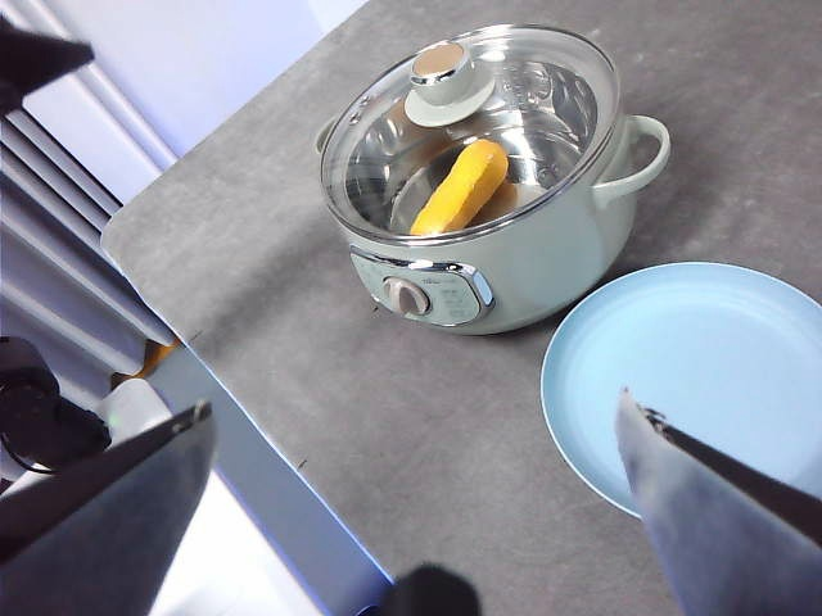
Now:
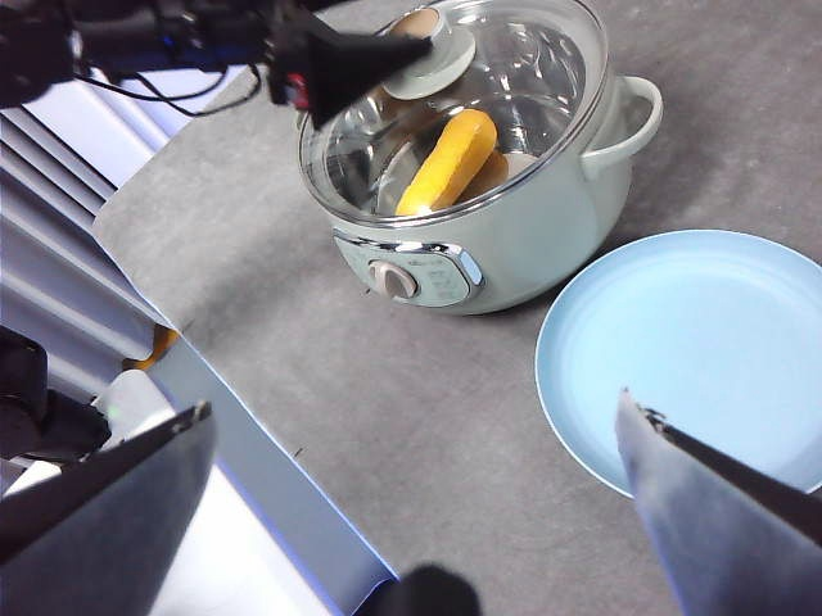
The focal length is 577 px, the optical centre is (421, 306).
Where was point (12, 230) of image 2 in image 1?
[11, 238]
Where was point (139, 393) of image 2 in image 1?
[139, 401]
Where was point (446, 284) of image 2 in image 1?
[458, 303]
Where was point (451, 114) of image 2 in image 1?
[465, 143]
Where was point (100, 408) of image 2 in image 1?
[101, 415]
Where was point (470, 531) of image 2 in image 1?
[473, 546]
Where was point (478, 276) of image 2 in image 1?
[489, 296]
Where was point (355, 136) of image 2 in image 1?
[374, 157]
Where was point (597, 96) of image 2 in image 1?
[609, 133]
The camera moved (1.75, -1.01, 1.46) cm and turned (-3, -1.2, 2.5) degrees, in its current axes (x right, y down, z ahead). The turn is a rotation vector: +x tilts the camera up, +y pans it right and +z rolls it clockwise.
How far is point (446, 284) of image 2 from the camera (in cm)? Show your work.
Match in image 1: (458, 303)
Lens distortion: small
Corrected for the turn = (458, 303) rotated by (3, 1.2, -2.5) degrees = (469, 271)
Shift in x = 469 - 446 = 23 px
Pixels from centre = 469 - 421 = 48 px
Depth = (focal length × move right - pixels from centre × move ahead) / shift = (577 × 1.75 - 48 × 1.46) / 23 = (1009.75 - 70.08) / 23 = 939.67 / 23 = 40.9 cm
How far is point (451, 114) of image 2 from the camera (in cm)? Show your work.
Match in image 1: (465, 143)
Lens distortion: small
Corrected for the turn = (465, 143) rotated by (3, 1.2, -2.5) degrees = (470, 107)
Shift in x = 470 - 451 = 19 px
Pixels from centre = 470 - 421 = 49 px
Depth = (focal length × move right - pixels from centre × move ahead) / shift = (577 × 1.75 - 49 × 1.46) / 19 = (1009.75 - 71.54) / 19 = 938.21 / 19 = 49.4 cm
